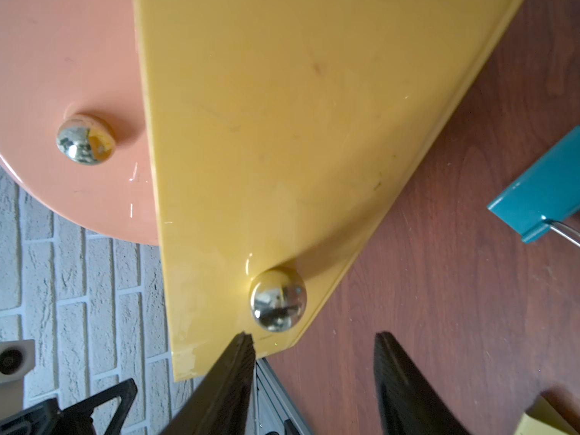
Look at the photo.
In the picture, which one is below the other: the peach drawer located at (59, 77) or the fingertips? The fingertips appear below the peach drawer located at (59, 77) in the picture.
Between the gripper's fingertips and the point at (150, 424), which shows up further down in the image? The point at (150, 424) is further down in the image.
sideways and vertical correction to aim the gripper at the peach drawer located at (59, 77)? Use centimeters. Move the gripper 13.3 centimeters to the left and 8.3 centimeters up.
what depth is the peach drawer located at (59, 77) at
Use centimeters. Maybe 13.2 centimeters.
